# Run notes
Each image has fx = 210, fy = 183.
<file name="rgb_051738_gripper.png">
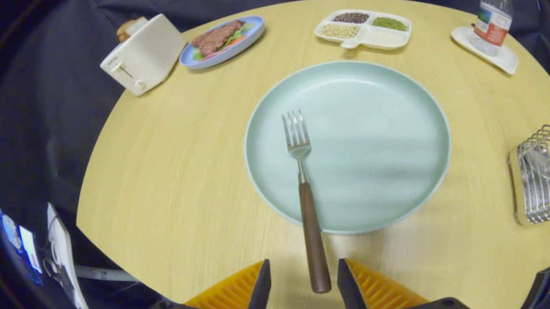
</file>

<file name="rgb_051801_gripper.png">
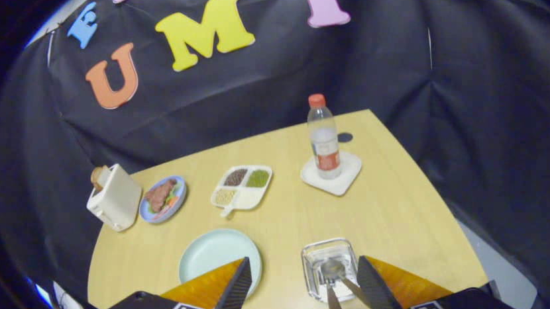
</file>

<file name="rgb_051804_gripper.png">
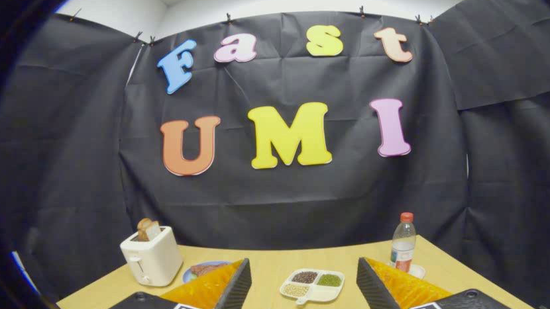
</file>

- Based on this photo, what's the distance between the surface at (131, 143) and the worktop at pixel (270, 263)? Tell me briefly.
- About 99.5 centimetres.
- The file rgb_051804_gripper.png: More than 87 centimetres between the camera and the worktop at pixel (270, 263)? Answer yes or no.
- No
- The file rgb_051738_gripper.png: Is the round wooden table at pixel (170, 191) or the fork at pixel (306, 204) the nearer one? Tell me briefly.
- The fork is closest.
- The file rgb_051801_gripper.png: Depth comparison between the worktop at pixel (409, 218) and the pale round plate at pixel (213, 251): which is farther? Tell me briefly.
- The pale round plate is farther.
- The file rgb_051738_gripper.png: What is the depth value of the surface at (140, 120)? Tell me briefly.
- About 39.7 centimetres from the camera.
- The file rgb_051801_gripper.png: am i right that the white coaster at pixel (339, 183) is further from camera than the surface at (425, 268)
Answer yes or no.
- Yes
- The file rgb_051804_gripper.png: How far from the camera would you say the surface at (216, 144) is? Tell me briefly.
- Around 97.9 centimetres.
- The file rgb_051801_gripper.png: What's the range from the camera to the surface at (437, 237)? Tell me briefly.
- The surface at (437, 237) sits about 29.0 centimetres away.
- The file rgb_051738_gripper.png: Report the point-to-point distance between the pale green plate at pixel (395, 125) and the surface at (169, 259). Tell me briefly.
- Around 32.0 centimetres, point to point.
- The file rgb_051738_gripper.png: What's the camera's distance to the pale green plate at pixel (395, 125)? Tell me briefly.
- Its depth is about 19.5 centimetres.
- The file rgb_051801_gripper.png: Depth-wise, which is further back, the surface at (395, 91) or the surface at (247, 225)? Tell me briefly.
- The surface at (395, 91) lies farther out.
